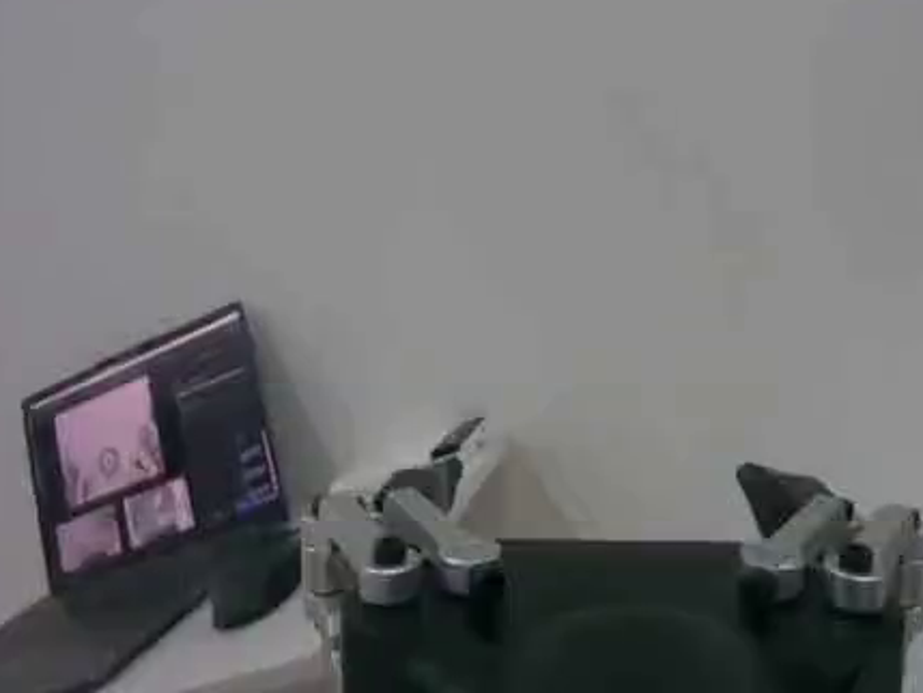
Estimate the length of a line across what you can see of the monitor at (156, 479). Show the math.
Real size ≈ 24.7 cm
Opposite edges: (118, 357), (178, 545)
Apparent size = √((178 − 118)² + (545 − 357)²) = 197 px
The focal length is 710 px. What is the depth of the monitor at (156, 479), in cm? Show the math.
Distance from the camera = focal length × real size / apparent size = 710 × 24.7 / 197 = 89.0 cm
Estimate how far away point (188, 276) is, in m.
0.854
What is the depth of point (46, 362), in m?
0.939
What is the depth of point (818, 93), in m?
0.628
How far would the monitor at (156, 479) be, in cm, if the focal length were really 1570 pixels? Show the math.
Distance from the camera = focal length × real size / apparent size = 1570 × 24.7 / 197 = 196.8 cm
